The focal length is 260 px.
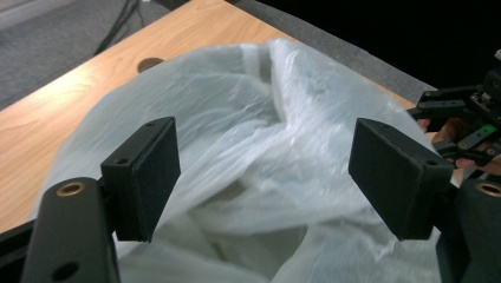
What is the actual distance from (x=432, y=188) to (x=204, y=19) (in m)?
0.53

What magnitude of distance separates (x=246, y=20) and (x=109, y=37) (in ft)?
3.68

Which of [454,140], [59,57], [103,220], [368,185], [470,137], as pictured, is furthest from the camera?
[59,57]

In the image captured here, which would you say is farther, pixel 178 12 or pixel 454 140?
pixel 178 12

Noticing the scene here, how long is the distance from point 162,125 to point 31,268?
0.195ft

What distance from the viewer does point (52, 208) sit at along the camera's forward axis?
6.3 cm

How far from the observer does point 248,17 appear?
1.768 feet

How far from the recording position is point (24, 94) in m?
1.08

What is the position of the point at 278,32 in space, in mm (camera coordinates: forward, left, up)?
(524, -57, 224)

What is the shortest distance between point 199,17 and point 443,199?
1.783 feet

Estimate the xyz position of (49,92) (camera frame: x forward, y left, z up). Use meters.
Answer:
(0.369, 0.291, 0.072)

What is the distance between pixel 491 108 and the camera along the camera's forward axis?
260 mm

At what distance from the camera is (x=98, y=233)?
0.06 metres

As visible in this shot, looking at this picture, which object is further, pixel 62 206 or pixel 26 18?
pixel 26 18

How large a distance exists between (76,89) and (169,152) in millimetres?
369

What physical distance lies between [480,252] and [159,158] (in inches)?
3.49

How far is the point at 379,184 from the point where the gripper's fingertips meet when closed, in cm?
4.8

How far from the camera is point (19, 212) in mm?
283

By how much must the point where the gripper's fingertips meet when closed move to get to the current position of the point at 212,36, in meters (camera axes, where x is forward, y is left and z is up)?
(0.383, 0.076, 0.199)

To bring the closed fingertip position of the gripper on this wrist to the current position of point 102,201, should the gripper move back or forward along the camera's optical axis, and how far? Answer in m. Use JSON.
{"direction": "back", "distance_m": 0.040}

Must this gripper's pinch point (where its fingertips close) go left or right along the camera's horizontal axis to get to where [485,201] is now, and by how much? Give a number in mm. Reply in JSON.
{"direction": "right", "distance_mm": 50}

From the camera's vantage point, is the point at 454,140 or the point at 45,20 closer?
the point at 454,140

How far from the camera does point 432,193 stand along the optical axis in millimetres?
69

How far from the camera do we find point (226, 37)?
494 mm

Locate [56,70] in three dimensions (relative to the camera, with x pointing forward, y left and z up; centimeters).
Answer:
(117.0, 89.5, 33.0)

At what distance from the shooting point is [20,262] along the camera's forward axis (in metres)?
0.06

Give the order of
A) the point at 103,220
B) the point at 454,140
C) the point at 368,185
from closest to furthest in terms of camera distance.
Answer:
the point at 103,220
the point at 368,185
the point at 454,140
